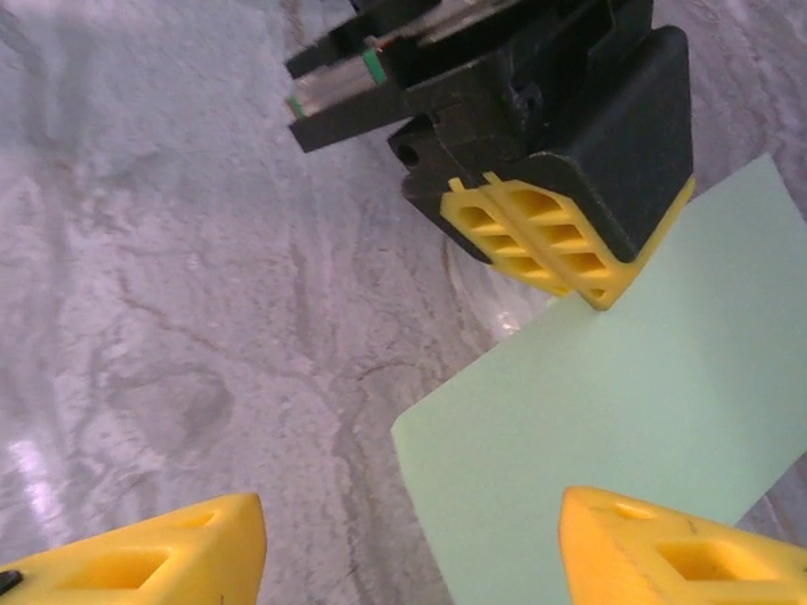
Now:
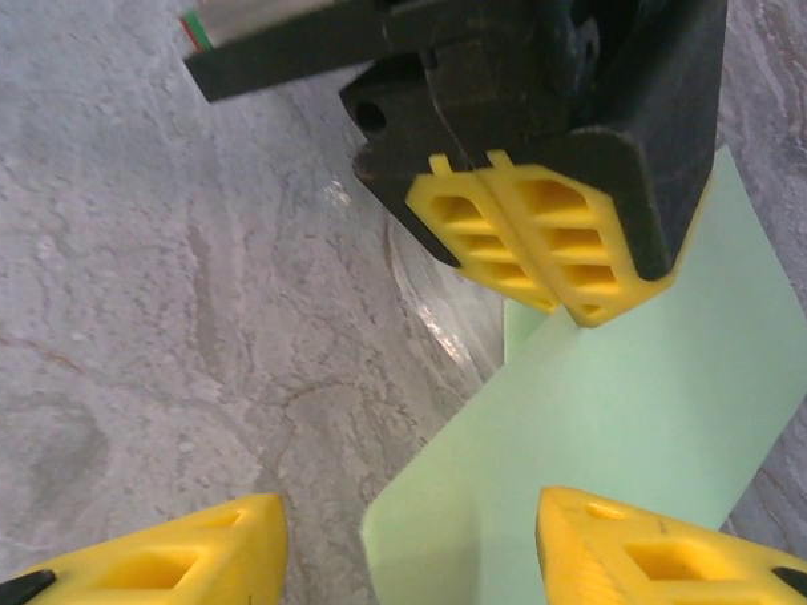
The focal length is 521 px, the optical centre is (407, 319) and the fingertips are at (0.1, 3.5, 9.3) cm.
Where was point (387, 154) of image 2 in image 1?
[422, 180]
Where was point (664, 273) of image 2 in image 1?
[633, 255]
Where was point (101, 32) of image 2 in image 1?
[232, 105]
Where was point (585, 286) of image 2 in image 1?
[586, 272]
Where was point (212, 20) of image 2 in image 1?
[304, 100]
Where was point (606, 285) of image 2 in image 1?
[601, 270]
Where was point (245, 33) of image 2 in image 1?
[324, 107]
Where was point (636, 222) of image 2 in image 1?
[596, 216]
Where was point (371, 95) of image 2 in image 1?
[407, 140]
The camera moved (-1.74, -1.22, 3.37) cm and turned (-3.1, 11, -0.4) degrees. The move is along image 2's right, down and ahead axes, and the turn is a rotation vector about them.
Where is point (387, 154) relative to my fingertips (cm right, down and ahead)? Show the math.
Match in image 1: (422, 180)
Lens distortion: small
Without the rotation = (422, 180) rotated by (3.1, -11, 0.4) degrees = (322, 147)
Disparity in x = 322 − 387 = -65 px
Pixels from centre = 322 − 407 = -85 px
Depth = (focal length × move right − pixels from centre × move ahead) / disparity = (521 × (-1.74) − (-85) × 3.37) / (-65) = (-906.54 − (-286.45)) / (-65) = -620.09 / (-65) = 9.5 cm
Right of the camera = (x − centre x) × depth / focal length = (387 − 407) × 9.5 / 521 = -0.4 cm
Down from the camera = (y − centre y) × depth / focal length = (154 − 319) × 9.5 / 521 = -3.0 cm
Offset = (right, down, depth) − fingertips = (-0.4, -3.0, 9.5) − (0.1, 3.5, 9.3) = (-0.5, -6.5, 0.2) cm
Between the fingers? no
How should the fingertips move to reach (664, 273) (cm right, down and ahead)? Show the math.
Match in image 1: (633, 255)
Lens distortion: small
Without the rotation = (633, 255) rotated by (3.1, -11, 0.4) degrees = (524, 232)
Disparity in x = 524 − 664 = -140 px
Pixels from centre = 524 − 407 = 117 px
Depth = (focal length × move right − pixels from centre × move ahead) / disparity = (521 × (-1.74) − 117 × 3.37) / (-140) = (-906.54 − 394.29) / (-140) = -1300.83 / (-140) = 9.3 cm
Right of the camera = (x − centre x) × depth / focal length = (664 − 407) × 9.3 / 521 = 4.6 cm
Down from the camera = (y − centre y) × depth / focal length = (273 − 319) × 9.3 / 521 = -0.8 cm
Offset = (right, down, depth) − fingertips = (4.6, -0.8, 9.3) − (0.1, 3.5, 9.3) = (4.5, -4.3, 0.0) cm
Between the fingers? no
